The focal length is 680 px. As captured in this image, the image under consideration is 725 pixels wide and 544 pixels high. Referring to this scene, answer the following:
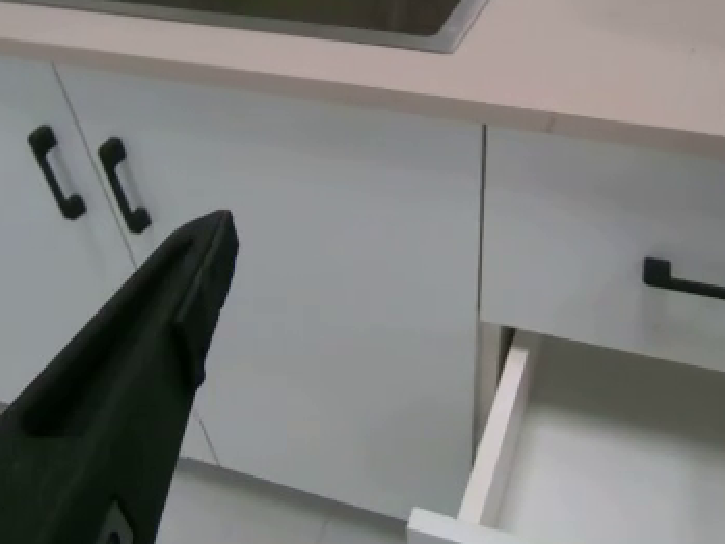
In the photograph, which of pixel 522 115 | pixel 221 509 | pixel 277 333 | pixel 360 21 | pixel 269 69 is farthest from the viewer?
pixel 221 509

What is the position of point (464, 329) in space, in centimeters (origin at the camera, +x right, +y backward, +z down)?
(9.7, -64.9, 5.5)

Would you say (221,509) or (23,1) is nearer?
(23,1)

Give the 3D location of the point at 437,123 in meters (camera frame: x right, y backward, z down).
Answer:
(0.056, -0.515, -0.111)

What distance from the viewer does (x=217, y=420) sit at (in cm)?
92.6

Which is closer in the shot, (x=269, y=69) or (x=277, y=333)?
(x=269, y=69)

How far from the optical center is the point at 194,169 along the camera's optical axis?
64.4cm

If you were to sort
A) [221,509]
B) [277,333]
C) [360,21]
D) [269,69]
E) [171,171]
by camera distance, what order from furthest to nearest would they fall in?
1. [221,509]
2. [360,21]
3. [277,333]
4. [171,171]
5. [269,69]

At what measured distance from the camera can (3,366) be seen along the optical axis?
105.0cm

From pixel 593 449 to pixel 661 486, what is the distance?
0.078 metres

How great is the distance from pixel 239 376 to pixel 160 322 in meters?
0.755

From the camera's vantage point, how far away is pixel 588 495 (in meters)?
0.681

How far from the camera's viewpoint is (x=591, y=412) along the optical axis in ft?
2.443

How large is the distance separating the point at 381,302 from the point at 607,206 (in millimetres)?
245

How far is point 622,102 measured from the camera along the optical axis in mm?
461

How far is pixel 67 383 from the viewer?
0.092 meters

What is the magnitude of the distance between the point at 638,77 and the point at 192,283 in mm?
465

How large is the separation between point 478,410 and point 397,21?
51.9 centimetres

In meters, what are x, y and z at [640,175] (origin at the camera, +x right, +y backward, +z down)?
(0.202, -0.480, -0.070)

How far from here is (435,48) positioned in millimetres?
541

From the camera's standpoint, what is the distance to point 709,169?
0.455m

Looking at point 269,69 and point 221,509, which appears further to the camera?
point 221,509

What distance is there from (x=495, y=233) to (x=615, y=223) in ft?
0.326
